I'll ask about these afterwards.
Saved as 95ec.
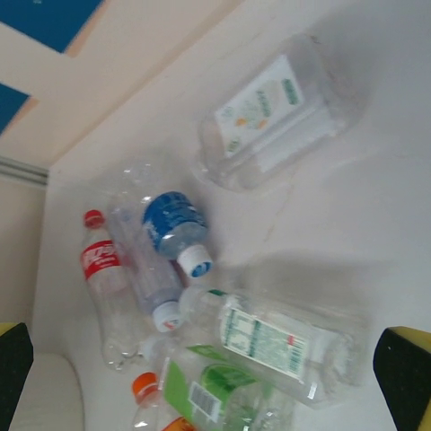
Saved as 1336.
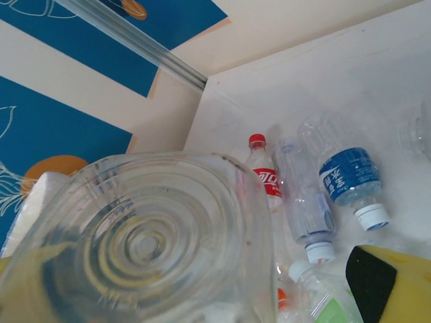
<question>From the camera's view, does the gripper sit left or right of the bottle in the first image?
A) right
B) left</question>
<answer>B)</answer>
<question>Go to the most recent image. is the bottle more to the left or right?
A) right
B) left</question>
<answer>A)</answer>
